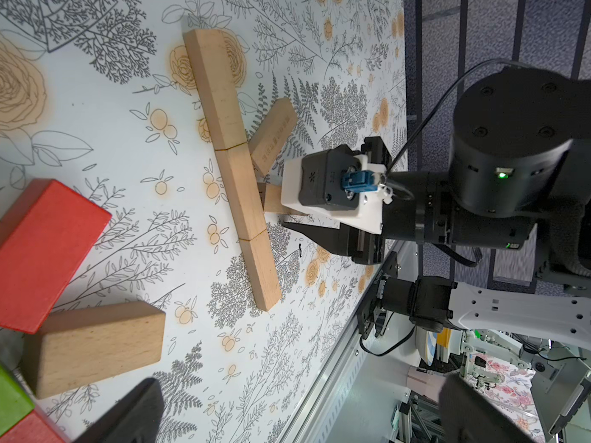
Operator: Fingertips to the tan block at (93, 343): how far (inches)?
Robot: About 4.5 inches from the tan block at (93, 343).
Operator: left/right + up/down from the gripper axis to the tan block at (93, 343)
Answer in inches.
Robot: Go 4.1 inches left and 1.0 inches down.
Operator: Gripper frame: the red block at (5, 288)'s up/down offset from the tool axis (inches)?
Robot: Offset is 0.6 inches up.
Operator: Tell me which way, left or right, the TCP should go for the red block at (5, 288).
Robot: Left for the red block at (5, 288).
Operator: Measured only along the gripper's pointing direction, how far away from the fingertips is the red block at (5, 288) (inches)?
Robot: 1.2 inches in the pointing direction.
